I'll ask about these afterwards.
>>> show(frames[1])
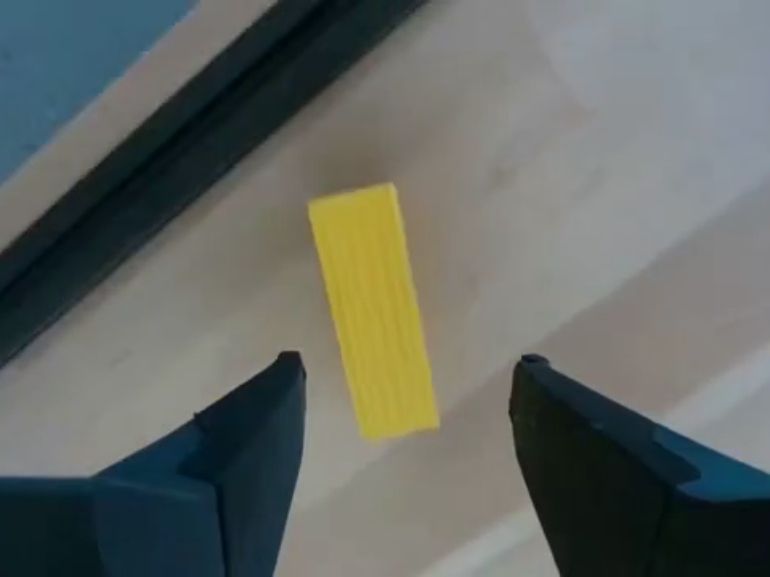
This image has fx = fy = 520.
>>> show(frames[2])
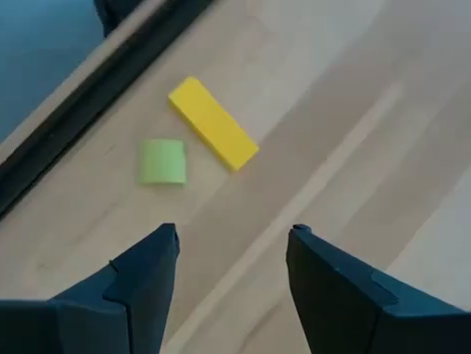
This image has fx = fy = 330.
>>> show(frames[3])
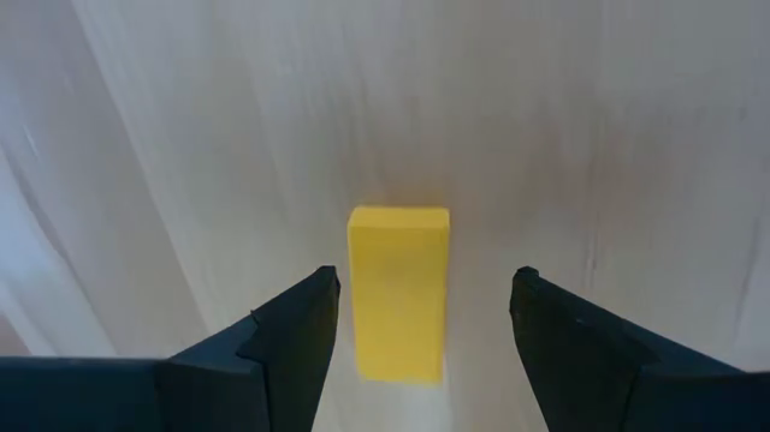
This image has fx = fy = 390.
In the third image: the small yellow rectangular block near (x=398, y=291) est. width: 0.028m
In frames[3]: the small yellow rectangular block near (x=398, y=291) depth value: 0.114m
